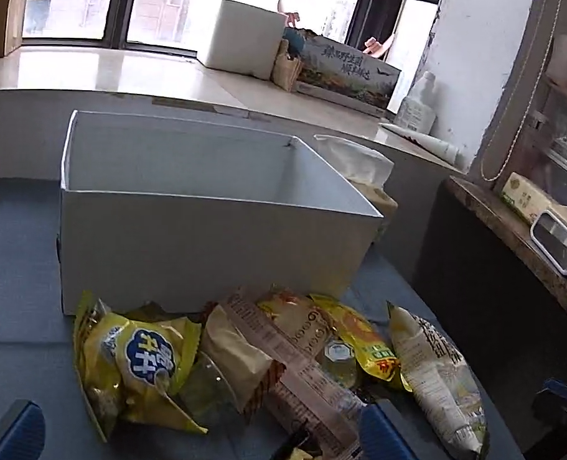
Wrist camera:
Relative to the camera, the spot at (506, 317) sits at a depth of 43.2 inches.
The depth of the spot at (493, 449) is 12.6 inches.
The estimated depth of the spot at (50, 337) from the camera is 10.0 inches.
